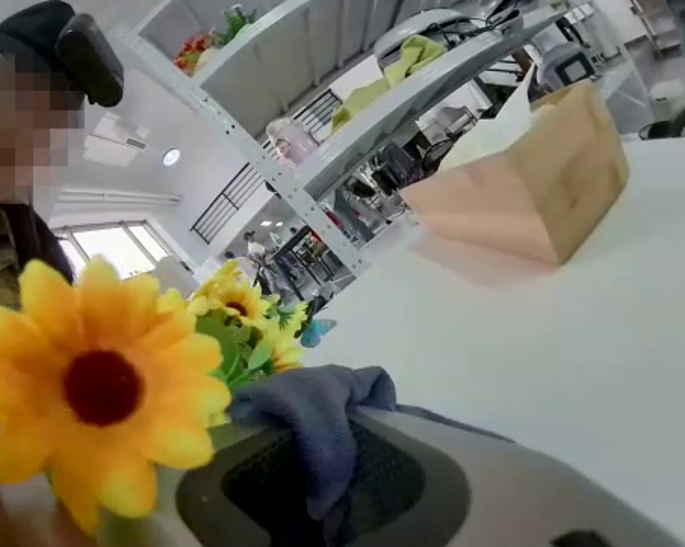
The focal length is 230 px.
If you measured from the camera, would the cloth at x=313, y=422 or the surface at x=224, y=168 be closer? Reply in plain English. The nearer one is the cloth at x=313, y=422.
